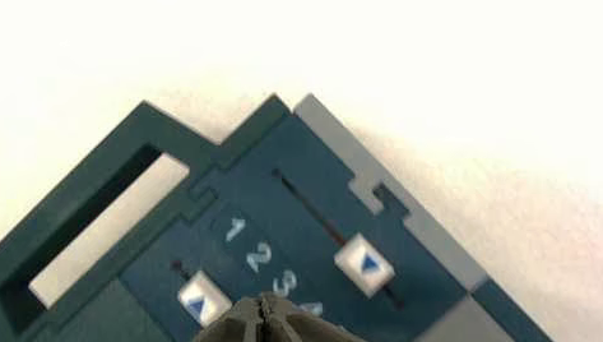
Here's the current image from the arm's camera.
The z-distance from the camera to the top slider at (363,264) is 214mm.
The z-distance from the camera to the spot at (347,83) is 320mm.
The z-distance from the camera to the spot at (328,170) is 227mm.
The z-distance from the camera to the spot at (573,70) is 318mm.
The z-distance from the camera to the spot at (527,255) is 305mm.
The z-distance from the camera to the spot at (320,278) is 221mm.
